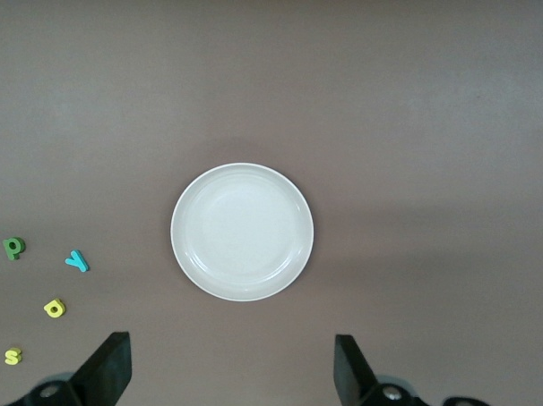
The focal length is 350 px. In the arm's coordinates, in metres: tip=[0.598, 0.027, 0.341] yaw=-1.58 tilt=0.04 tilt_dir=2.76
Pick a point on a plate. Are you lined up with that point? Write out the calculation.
Plate: pixel (243, 227)
Going straight down, the gripper lands at: (252, 221)
Error right in the picture ≈ -0.013 m
Error up in the picture ≈ -0.009 m
Picture right, in the arm's axes = (cos(yaw), sin(yaw)) = (cos(-1.58), sin(-1.58)) = (-0.009, -1.000)
Picture up, in the arm's axes = (-sin(yaw), cos(yaw)) = (1.000, -0.009)
Move = error right × picture right + error up × picture up = -0.013 × (-0.009, -1.000) + (-0.009) × (1.000, -0.009) = (-0.009, 0.013) m
Goal = tip + move = (0.598, 0.027) + (-0.009, 0.013) = (0.589, 0.040) m
Length of the move = √((-0.009)² + 0.013²) = 0.016 m
Lined up (within 0.02 m)? 0.016 < 0.02, so yes
